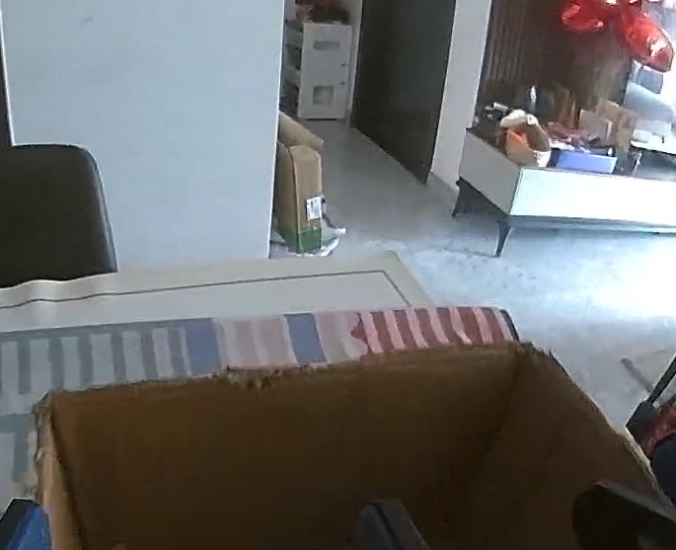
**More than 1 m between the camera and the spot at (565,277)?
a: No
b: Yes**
b

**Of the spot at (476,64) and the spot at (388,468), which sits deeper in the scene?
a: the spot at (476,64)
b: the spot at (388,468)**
a

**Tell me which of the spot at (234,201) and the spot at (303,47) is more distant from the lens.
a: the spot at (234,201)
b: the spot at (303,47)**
b

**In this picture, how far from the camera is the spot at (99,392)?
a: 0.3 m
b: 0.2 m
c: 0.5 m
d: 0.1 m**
b

